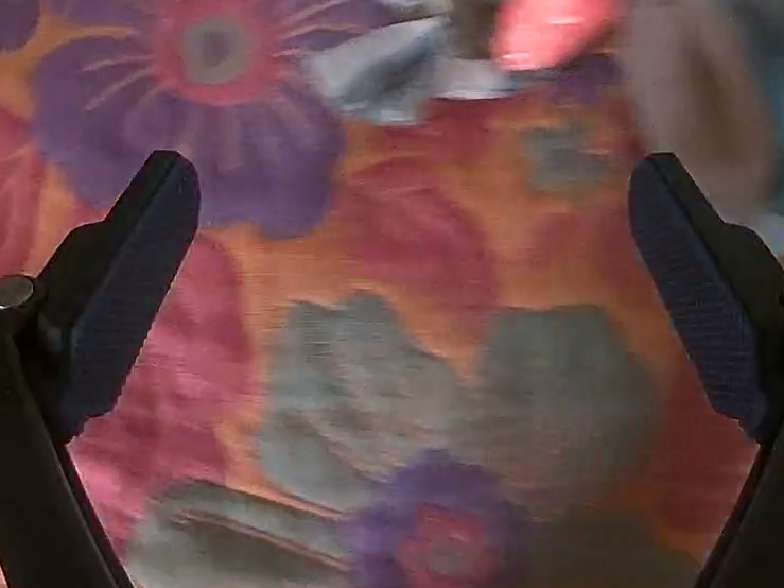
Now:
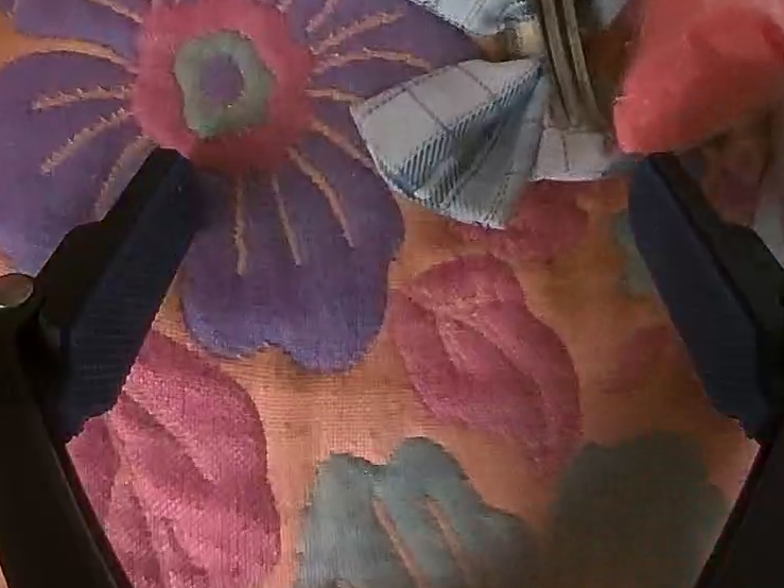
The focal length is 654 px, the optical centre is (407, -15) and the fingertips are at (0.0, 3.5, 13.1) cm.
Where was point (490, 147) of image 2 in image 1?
[408, 78]
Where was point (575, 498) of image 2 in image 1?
[499, 352]
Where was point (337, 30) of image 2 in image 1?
[301, 10]
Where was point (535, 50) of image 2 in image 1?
[444, 11]
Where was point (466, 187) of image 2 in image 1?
[387, 102]
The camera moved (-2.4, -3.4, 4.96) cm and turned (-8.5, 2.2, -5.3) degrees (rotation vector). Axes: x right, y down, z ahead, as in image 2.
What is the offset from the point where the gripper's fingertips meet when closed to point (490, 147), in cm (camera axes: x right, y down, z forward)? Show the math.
Match in image 1: (408, 78)
Lens distortion: small
Corrected for the turn = (408, 78) rotated by (8.5, -2.2, 5.3) degrees = (379, -21)
Parallax in y = -21 - 147 = -168 px
Pixels from centre = -21 - (-15) = -6 px
Depth = (focal length * move down - pixels from centre * move ahead) / parallax = (654 * (-3.4) - (-6) * 4.96) / (-168) = (-2223.6 - (-29.76)) / (-168) = -2193.84 / (-168) = 13.1 cm
Right of the camera = (x - centre x) * depth / focal length = (490 - 407) * 13.1 / 654 = 1.7 cm
Down from the camera = (y - centre y) * depth / focal length = (147 - (-15)) * 13.1 / 654 = 3.2 cm
Offset = (right, down, depth) - fingertips = (1.7, 3.2, 13.1) - (0.0, 3.5, 13.1) = (1.7, -0.3, 0.0) cm
Would closing now pinch that exact spot? yes
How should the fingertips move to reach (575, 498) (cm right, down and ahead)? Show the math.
Match in image 1: (499, 352)
Lens distortion: too large to triangulate
Estimated depth ≈ 9.4 cm
Right of the camera ≈ 3.2 cm
Down from the camera ≈ 9.9 cm
Offset = (right, down, depth) - fingertips = (3.2, 9.9, 9.4) - (0.0, 3.5, 13.1) = (3.2, 6.4, -3.7) cm
Would closing now pinch that exact spot? no
